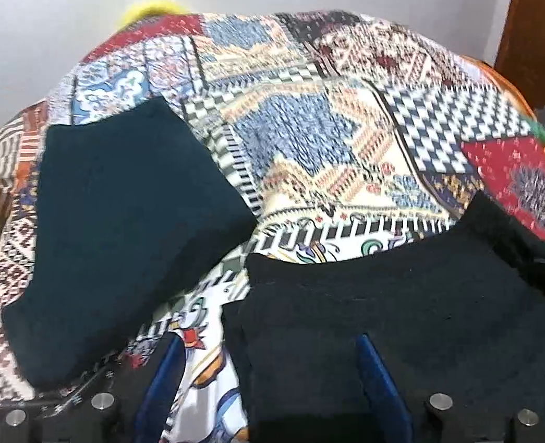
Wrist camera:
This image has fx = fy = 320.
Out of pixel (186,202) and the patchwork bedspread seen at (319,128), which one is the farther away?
the patchwork bedspread seen at (319,128)
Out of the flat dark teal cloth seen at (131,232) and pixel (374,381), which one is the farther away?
the flat dark teal cloth seen at (131,232)
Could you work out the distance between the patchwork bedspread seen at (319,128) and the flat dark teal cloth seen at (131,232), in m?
0.190 m
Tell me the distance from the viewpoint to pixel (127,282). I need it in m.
0.225 m
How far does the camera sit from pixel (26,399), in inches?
7.4 in
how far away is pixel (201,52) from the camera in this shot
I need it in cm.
47.1 cm
